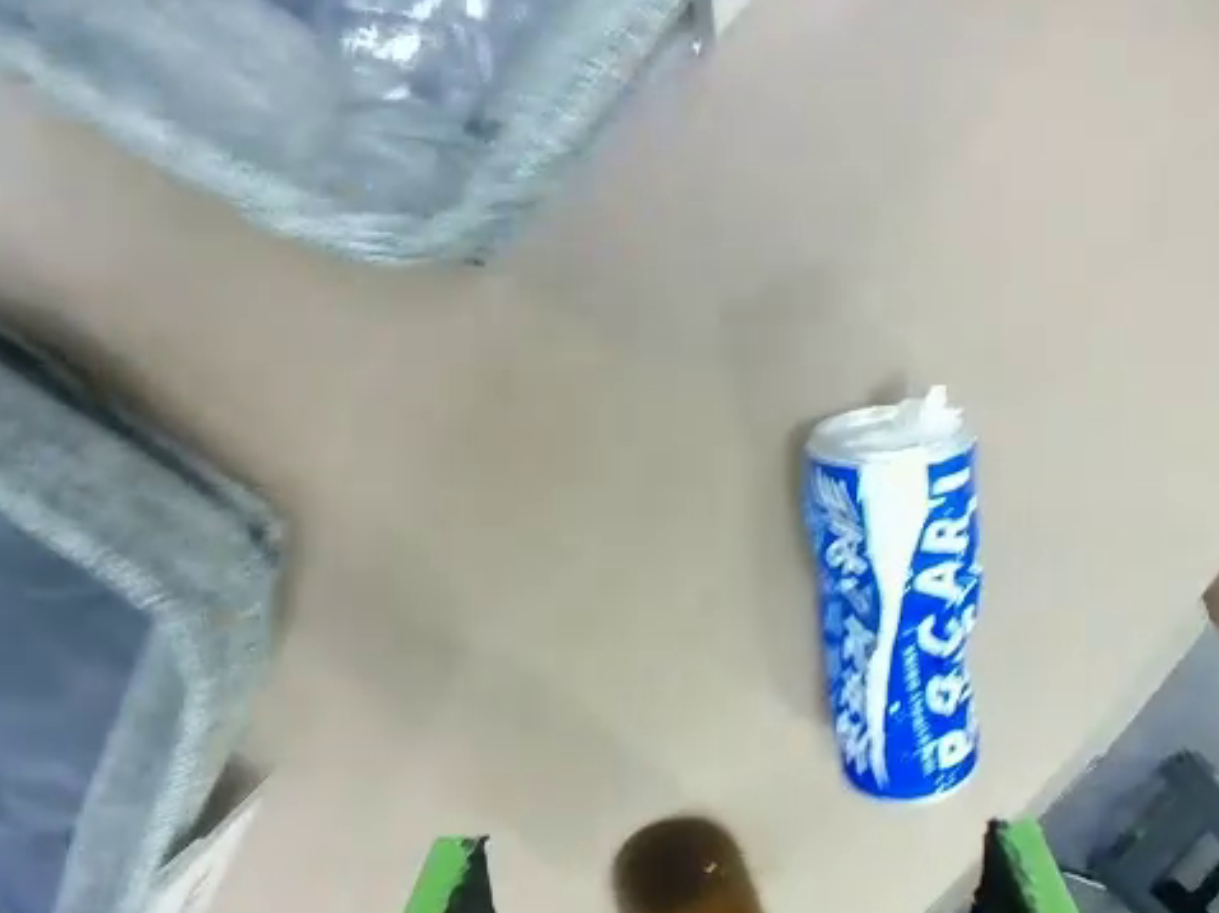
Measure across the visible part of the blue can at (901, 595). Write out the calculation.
Actual size ≈ 5.1 cm
Endpoints: (822, 600), (977, 591)
Size in the image = √((977 − 822)² + (600 − 591)²) = 155 px
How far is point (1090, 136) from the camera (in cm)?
27.1
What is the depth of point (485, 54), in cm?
22.2
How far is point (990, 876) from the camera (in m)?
0.13
